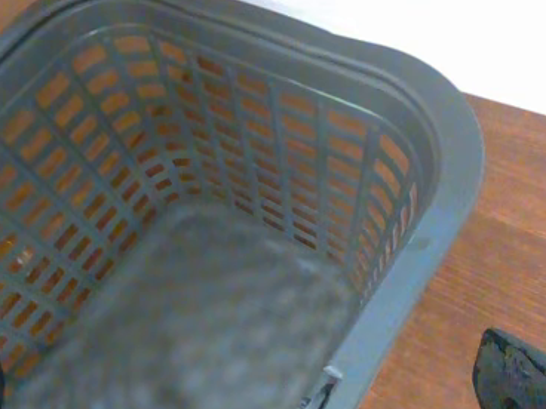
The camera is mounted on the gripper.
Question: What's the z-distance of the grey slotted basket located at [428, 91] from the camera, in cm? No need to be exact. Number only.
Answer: 24

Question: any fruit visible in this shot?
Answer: No, there's no fruit in view.

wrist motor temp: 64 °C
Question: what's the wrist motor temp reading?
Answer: 64 °C

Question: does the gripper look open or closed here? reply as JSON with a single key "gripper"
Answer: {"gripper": "open"}

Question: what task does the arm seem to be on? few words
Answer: Possibly placing something into a container

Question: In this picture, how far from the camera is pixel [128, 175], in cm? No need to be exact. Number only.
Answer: 47

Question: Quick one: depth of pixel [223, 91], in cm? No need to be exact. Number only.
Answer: 36

